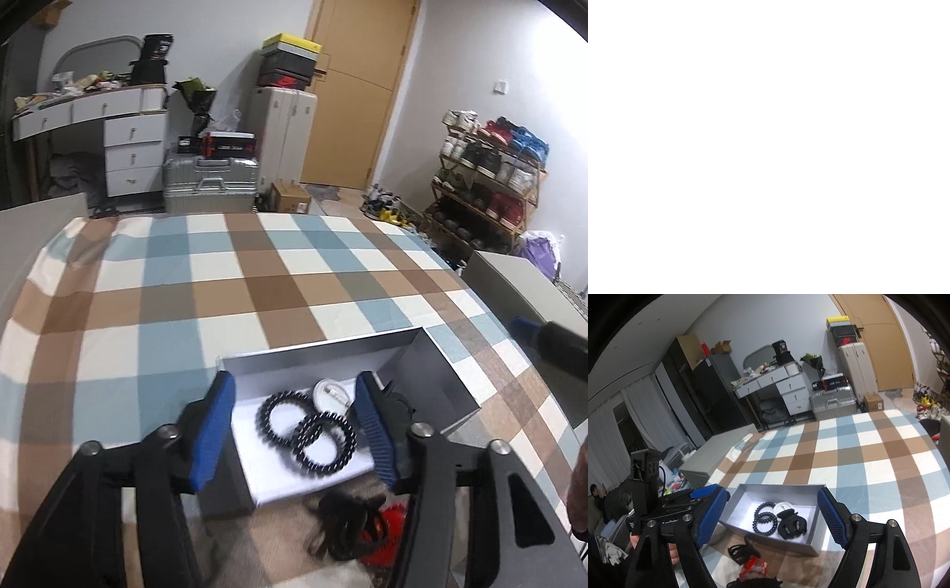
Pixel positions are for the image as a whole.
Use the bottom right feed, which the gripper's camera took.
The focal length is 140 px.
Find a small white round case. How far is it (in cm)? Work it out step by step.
Location: (783, 506)
Edge pixels: (772, 511), (791, 503)
Size in pixels = √((791 − 772)² + (511 − 503)²) = 21 px
Physical size ≈ 3.8 cm
Depth = focal length × physical size ÷ size in pixels = 140 × 3.8 ÷ 21 = 25.3 cm
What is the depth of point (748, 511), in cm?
29.4
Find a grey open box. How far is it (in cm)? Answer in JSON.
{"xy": [744, 493], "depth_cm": 29.5}
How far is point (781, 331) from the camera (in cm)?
142.3
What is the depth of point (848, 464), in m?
0.28
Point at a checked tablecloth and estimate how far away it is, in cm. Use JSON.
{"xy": [870, 457], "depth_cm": 26.0}
